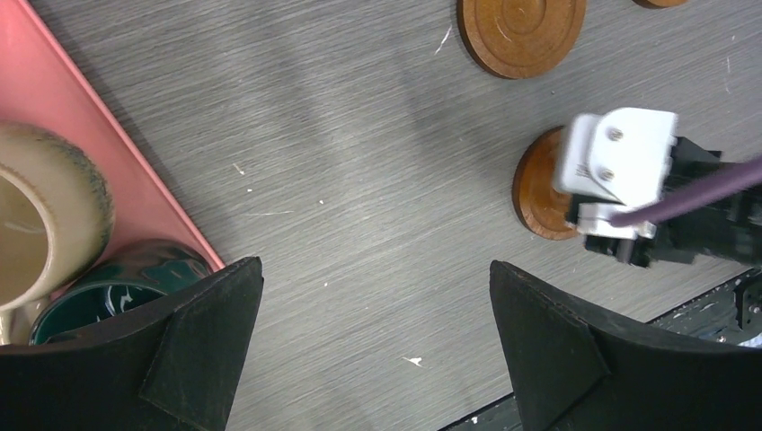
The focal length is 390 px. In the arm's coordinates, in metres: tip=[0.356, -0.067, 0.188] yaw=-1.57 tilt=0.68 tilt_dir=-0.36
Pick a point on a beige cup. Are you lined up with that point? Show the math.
Beige cup: at (57, 206)
Going straight down, the gripper lands at: (318, 189)
Gap right in the picture ≈ -0.141 m
Gap up in the picture ≈ 0.012 m, after correcting for the viewing angle (in raw pixels, the point is below the landing spot)
Picture right, in the arm's axes = (cos(yaw), sin(yaw)) = (cos(-1.57), sin(-1.57)) = (0.001, -1.000)
Picture up, in the arm's axes = (-sin(yaw), cos(yaw)) = (1.000, 0.001)
Move = gap right × picture right + gap up × picture up = -0.141 × (0.001, -1.000) + 0.012 × (1.000, 0.001) = (0.012, 0.141) m
New position = tip + move = (0.356, -0.067) + (0.012, 0.141) = (0.368, 0.074) m
Distance to move = √(0.012² + 0.141²) = 0.142 m
Lined up (within 0.02 m)? 0.142 ≥ 0.02, so no
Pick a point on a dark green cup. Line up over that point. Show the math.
Dark green cup: at (155, 267)
Going straight down, the gripper lands at: (318, 189)
Gap right in the picture ≈ -0.109 m
Gap up in the picture ≈ -0.034 m
Picture right, in the arm's axes = (cos(yaw), sin(yaw)) = (cos(-1.57), sin(-1.57)) = (0.001, -1.000)
Picture up, in the arm's axes = (-sin(yaw), cos(yaw)) = (1.000, 0.001)
Move = gap right × picture right + gap up × picture up = -0.109 × (0.001, -1.000) + (-0.034) × (1.000, 0.001) = (-0.034, 0.109) m
New position = tip + move = (0.356, -0.067) + (-0.034, 0.109) = (0.322, 0.042) m
Distance to move = √((-0.034)² + 0.109²) = 0.114 m
Lined up before moving (within 0.02 m)? 0.114 ≥ 0.02, so no
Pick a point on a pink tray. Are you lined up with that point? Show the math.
Pink tray: at (48, 98)
Going straight down, the gripper lands at: (318, 189)
Gap right in the picture ≈ -0.171 m
Gap up in the picture ≈ 0.067 m
Picture right, in the arm's axes = (cos(yaw), sin(yaw)) = (cos(-1.57), sin(-1.57)) = (0.001, -1.000)
Picture up, in the arm's axes = (-sin(yaw), cos(yaw)) = (1.000, 0.001)
Move = gap right × picture right + gap up × picture up = -0.171 × (0.001, -1.000) + 0.067 × (1.000, 0.001) = (0.067, 0.171) m
New position = tip + move = (0.356, -0.067) + (0.067, 0.171) = (0.423, 0.104) m
Distance to move = √(0.067² + 0.171²) = 0.184 m
Lined up (within 0.02 m)? 0.184 ≥ 0.02, so no
